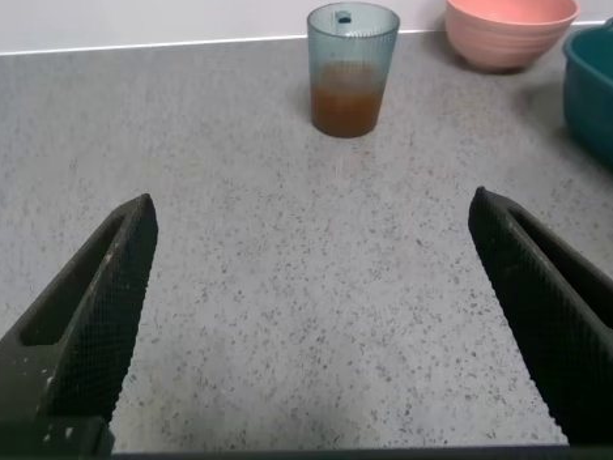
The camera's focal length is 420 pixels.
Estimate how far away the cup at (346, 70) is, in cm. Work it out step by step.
Actual span ≈ 7.1 cm
Edge pixels: (310, 70), (387, 70)
Apparent span = 387 - 310 = 77 px
Distance = focal length * actual span / apparent span = 420 * 7.1 / 77 = 38.7 cm
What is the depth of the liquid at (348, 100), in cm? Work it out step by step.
Actual span ≈ 6.8 cm
Edge pixels: (311, 100), (381, 100)
Apparent span = 381 - 311 = 70 px
Distance = focal length * actual span / apparent span = 420 * 6.8 / 70 = 40.8 cm
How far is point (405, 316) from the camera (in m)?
0.29
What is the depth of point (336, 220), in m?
0.36
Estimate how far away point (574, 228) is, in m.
0.34
